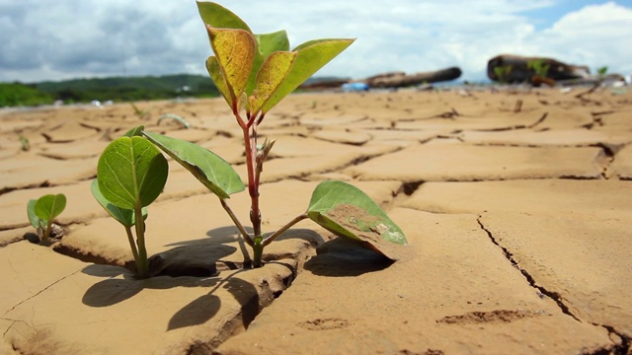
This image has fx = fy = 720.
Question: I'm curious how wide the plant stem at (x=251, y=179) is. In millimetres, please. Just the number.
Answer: 3

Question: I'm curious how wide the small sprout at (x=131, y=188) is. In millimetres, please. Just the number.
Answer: 32

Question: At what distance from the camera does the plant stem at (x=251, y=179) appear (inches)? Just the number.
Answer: 13.2

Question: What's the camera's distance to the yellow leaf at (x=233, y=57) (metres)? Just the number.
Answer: 0.288

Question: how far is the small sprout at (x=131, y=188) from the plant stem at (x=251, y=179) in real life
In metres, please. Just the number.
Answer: 0.054

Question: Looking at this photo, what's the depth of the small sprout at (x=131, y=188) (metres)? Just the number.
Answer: 0.320

